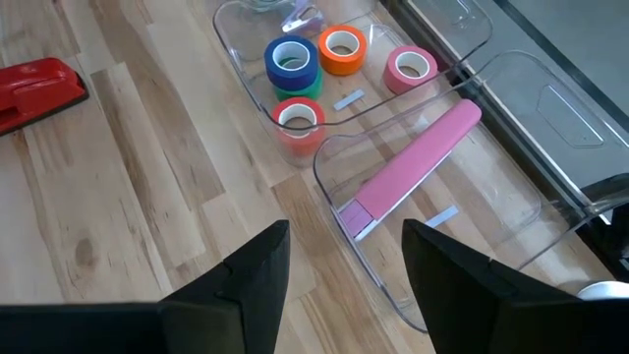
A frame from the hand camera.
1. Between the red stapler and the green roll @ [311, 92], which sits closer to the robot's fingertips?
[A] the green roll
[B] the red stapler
[A]
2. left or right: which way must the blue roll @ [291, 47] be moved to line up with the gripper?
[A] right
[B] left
[A]
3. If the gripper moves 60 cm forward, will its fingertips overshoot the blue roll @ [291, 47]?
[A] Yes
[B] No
[A]
